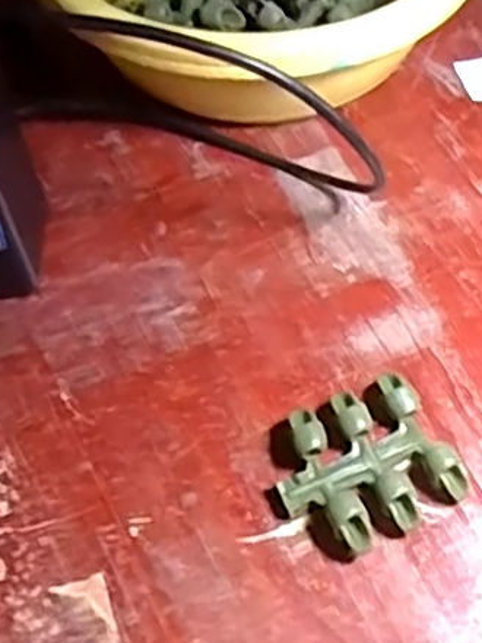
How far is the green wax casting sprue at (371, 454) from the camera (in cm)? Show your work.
Edges: (283, 518), (445, 443)
Actual size ≈ 6.7 cm
Apparent size = √((445 − 283)² + (518 − 443)²) = 179 px
Focal length ≈ 860 px
Distance from the camera = focal length × actual size / apparent size = 860 × 6.7 / 179 = 32.2 cm
